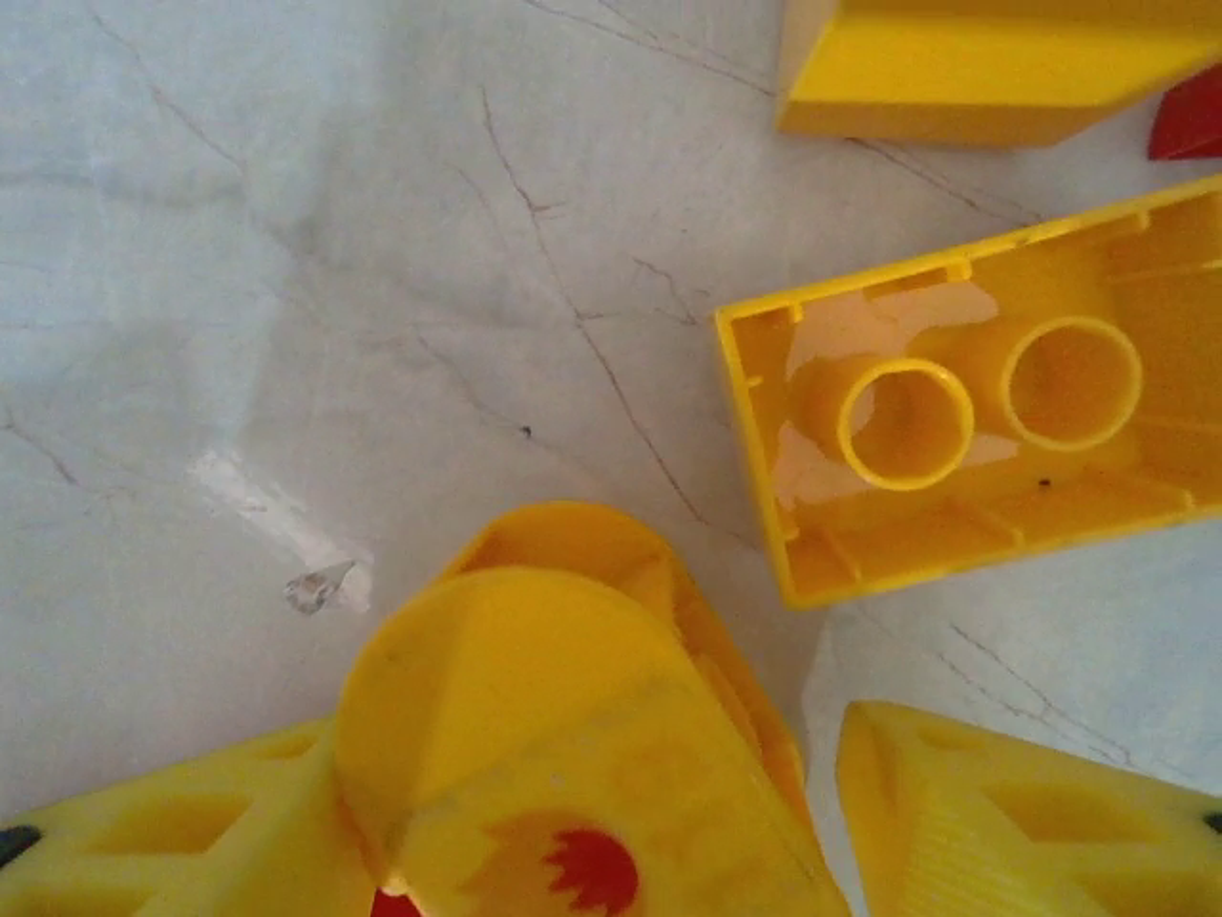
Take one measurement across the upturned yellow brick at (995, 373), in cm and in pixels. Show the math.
Real size: about 3.1 cm
Endpoints: (966, 246), (1036, 553)
Size in the image = sqrt((1036 - 966)^2 + (553 - 246)^2) = 315 px
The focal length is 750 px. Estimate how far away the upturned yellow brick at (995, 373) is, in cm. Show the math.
Depth = focal length * real size / size in the image = 750 * 3.1 / 315 = 7.4 cm
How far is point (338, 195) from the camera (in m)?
0.096
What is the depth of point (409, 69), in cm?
9.3
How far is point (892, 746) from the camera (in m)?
0.078
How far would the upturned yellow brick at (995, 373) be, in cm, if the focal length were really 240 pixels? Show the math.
Depth = focal length * real size / size in the image = 240 * 3.1 / 315 = 2.4 cm
